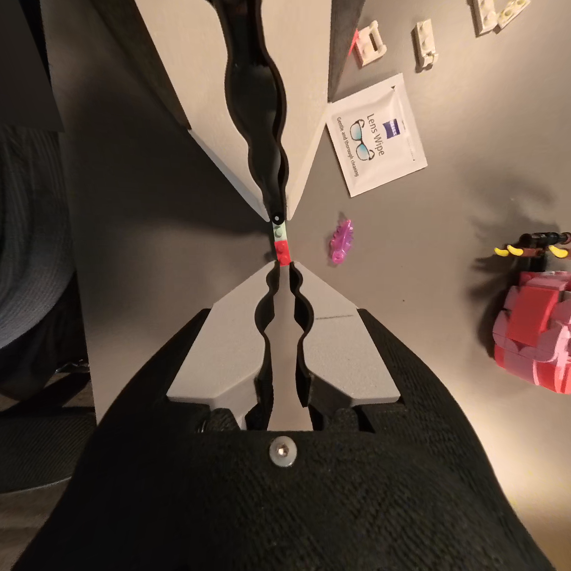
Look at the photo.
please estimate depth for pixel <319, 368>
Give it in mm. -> approximately 72 millimetres
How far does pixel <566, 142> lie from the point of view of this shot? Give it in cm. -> approximately 14.6 centimetres
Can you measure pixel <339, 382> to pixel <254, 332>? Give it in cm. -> approximately 3.3 centimetres
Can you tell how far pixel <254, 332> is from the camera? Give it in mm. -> approximately 85 millimetres
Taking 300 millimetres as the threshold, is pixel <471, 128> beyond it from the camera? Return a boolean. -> false
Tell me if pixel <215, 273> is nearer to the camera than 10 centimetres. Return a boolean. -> false
